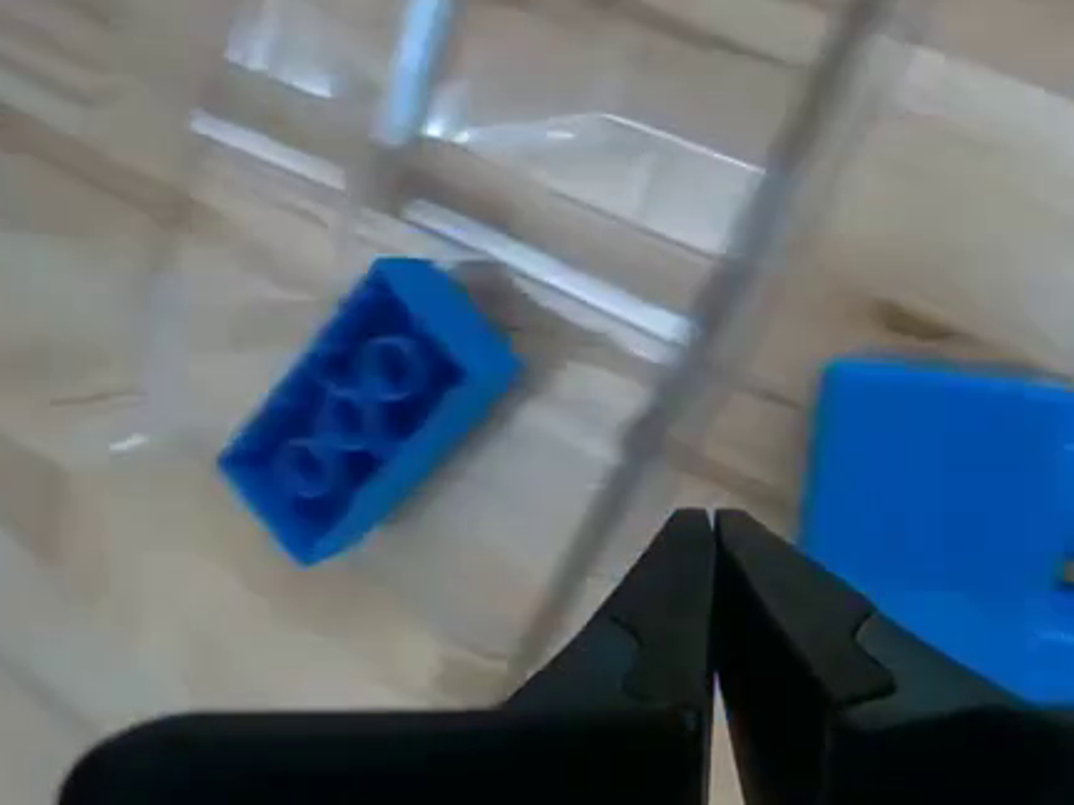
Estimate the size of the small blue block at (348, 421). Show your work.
Real span ≈ 7.1 cm
Edges: (257, 513), (469, 300)
Span in the image = √((469 − 257)² + (513 − 300)²) = 301 px
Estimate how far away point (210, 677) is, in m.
0.232
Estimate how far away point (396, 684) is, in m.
0.211
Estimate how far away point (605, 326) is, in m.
0.179
